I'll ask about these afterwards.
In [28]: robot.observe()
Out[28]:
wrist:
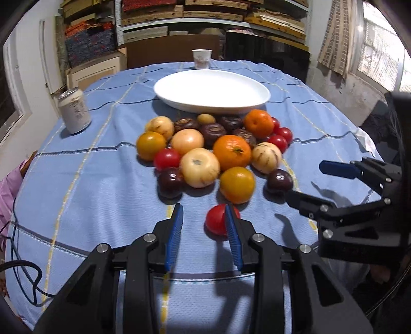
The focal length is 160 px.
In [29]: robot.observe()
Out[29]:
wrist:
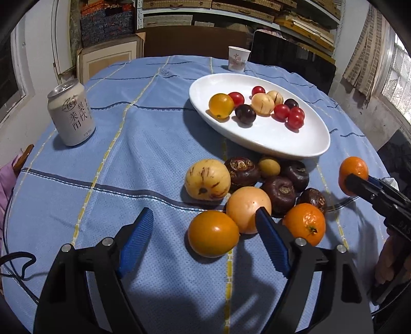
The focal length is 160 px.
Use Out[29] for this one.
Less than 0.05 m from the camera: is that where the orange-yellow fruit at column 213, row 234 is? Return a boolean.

false

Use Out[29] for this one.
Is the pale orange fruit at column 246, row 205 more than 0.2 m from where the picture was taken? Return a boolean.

false

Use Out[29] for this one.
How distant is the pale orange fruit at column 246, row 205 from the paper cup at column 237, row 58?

0.468 m

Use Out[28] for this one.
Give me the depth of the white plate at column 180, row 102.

0.239 m

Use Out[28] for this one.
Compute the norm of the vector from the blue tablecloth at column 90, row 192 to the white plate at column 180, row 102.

0.190 m

